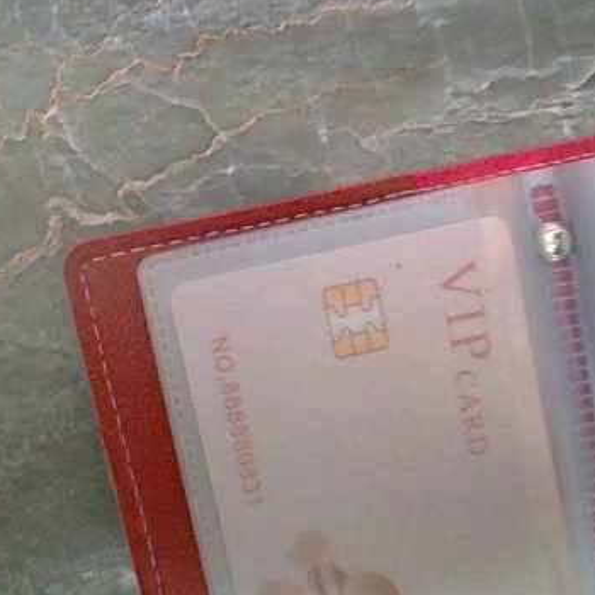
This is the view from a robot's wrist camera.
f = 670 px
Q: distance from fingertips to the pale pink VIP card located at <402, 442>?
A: 2 cm
